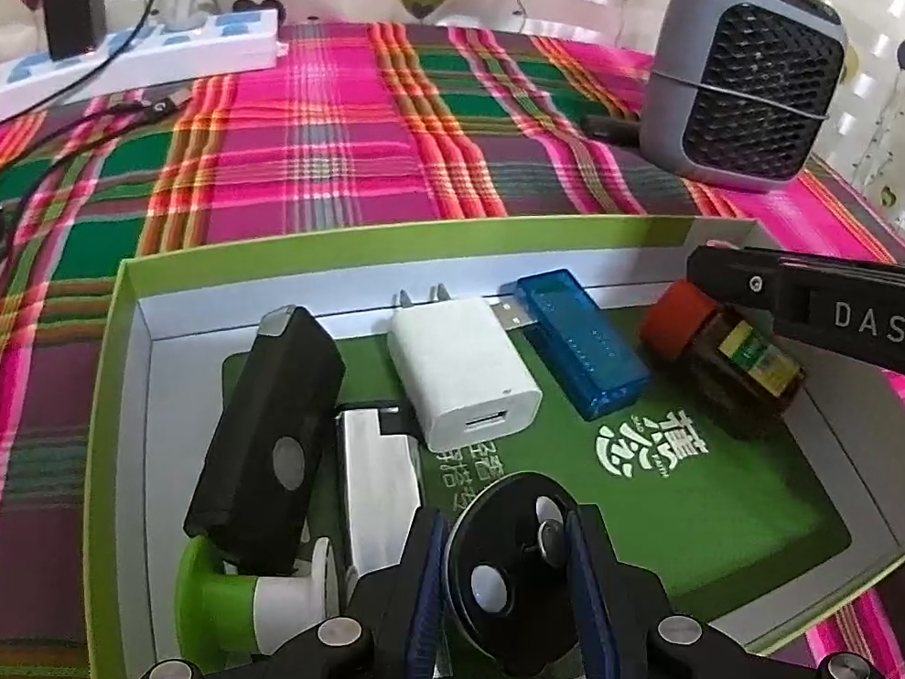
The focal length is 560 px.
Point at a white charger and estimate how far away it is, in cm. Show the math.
Pixel: (468, 385)
Edge pixels: (435, 301), (492, 438)
Span in the image = sqrt((492 - 435)^2 + (438 - 301)^2) = 148 px
Actual span ≈ 4.3 cm
Depth = focal length * actual span / span in the image = 560 * 4.3 / 148 = 16.3 cm
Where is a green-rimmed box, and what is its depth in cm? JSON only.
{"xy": [840, 497], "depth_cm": 17.4}
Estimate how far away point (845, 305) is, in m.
0.103
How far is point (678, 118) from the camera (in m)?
0.265
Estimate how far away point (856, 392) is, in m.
0.181
